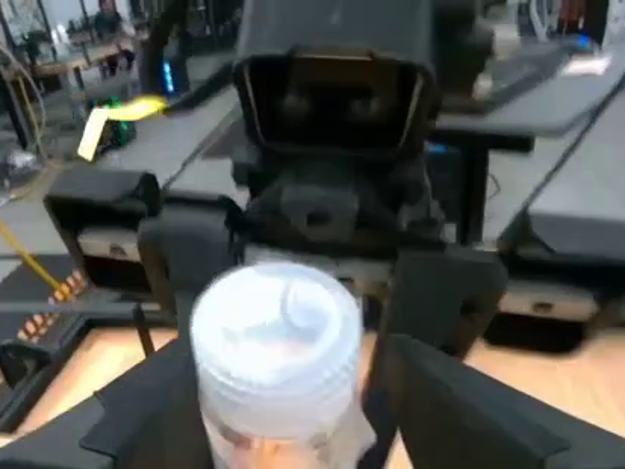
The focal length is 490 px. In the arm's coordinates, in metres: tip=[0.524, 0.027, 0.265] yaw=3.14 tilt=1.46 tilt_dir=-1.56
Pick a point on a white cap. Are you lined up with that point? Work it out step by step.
White cap: at (277, 323)
Where the gripper would land if lowered straight down: (291, 362)
Error right in the image ≈ -0.001 m
Error up in the image ≈ -0.014 m (measured in the arm's xy plane; from this camera angle, the point appears above the landing spot)
Image right, in the arm's axes = (cos(yaw), sin(yaw)) = (cos(3.14), sin(3.14)) = (-1.000, 0.002)
Image up, in the arm's axes = (-sin(yaw), cos(yaw)) = (-0.002, -1.000)
Move = error right × image right + error up × image up = -0.001 × (-1.000, 0.002) + (-0.014) × (-0.002, -1.000) = (0.001, 0.014) m
Target = tip + move = (0.524, 0.027) + (0.001, 0.014) = (0.525, 0.041) m
Distance to move = √(0.001² + 0.014²) = 0.014 m
Lined up (within 0.02 m)? 0.014 < 0.02, so yes
